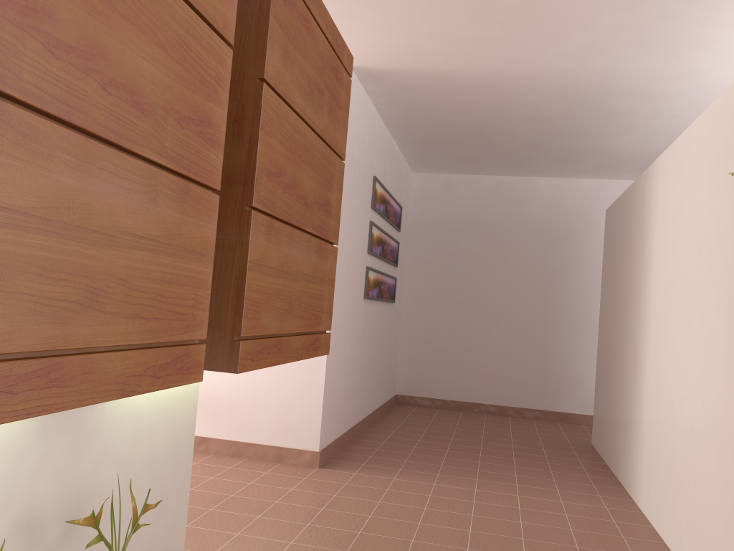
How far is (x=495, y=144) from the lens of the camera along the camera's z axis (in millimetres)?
5536

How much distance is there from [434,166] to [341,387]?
3.04 meters

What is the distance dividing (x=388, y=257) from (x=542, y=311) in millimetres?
1880

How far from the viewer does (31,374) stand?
0.91 m

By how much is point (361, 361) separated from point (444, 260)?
2221 millimetres

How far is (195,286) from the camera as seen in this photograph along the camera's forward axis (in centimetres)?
137

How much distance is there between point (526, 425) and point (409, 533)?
3492 mm

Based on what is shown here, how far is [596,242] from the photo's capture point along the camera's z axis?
21.3 ft

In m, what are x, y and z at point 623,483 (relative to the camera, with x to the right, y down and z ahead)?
(1.63, 1.32, 4.03)

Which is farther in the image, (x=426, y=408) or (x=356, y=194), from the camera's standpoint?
(x=426, y=408)

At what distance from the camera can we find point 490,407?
6.59 metres

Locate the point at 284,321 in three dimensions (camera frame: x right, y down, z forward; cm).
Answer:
(-25, 14, 196)

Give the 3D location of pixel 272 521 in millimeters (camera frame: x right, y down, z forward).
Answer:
(-426, 1110, 2875)

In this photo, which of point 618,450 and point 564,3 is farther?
point 618,450

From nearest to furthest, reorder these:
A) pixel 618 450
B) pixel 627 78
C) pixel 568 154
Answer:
1. pixel 627 78
2. pixel 618 450
3. pixel 568 154

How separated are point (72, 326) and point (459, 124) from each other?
4.41 m

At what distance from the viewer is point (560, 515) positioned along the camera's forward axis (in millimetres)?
3307

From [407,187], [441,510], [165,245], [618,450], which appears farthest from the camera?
[407,187]

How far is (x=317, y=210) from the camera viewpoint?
2.22 meters

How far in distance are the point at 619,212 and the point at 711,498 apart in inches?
110

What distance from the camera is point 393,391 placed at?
6581 millimetres

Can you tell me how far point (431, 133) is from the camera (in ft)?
17.5

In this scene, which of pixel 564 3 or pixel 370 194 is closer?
pixel 564 3
